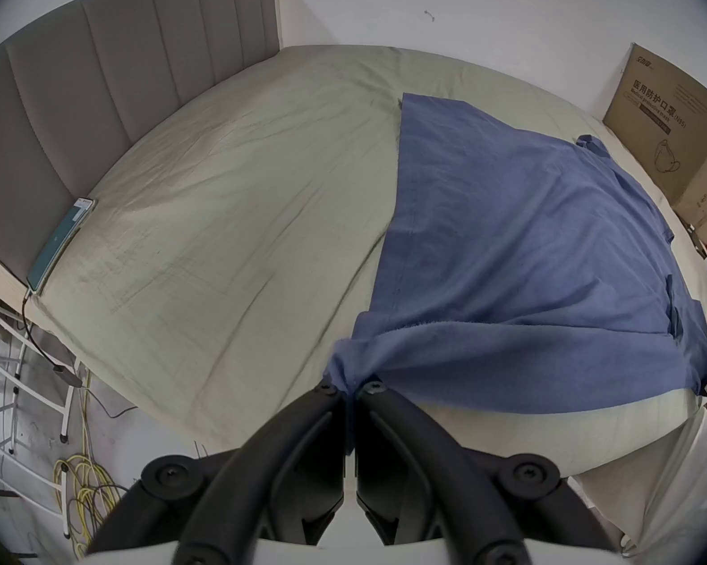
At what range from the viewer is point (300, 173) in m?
0.243

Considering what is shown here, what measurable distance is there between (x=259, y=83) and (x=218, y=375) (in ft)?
1.926

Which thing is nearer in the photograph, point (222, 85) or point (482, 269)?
point (482, 269)

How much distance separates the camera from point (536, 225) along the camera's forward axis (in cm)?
21.4

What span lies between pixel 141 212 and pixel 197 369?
206 millimetres

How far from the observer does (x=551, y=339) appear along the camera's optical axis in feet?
0.460

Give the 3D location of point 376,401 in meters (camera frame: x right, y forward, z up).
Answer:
(0.008, 0.082, -0.041)

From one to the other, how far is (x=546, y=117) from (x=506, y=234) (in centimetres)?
55.2

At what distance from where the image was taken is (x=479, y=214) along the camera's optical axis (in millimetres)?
215

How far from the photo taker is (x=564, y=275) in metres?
0.185

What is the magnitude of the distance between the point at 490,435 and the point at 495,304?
0.092 m

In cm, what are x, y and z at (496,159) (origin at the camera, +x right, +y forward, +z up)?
(18.2, 26.4, 15.2)

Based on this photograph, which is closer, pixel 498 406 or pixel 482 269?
pixel 498 406

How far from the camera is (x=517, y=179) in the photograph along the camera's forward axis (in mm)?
246

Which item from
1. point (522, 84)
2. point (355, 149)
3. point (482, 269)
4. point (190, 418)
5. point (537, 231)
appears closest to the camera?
point (190, 418)

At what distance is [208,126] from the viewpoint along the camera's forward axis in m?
0.316

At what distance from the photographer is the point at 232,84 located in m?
0.443

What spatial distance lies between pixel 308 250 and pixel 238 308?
0.069 meters

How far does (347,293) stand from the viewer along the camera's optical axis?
0.577ft

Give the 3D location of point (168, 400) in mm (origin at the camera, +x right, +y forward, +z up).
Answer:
(-124, 132, -83)

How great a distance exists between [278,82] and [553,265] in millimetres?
589

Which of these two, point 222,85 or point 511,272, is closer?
point 511,272

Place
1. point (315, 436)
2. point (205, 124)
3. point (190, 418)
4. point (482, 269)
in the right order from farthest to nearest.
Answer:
point (205, 124), point (482, 269), point (190, 418), point (315, 436)
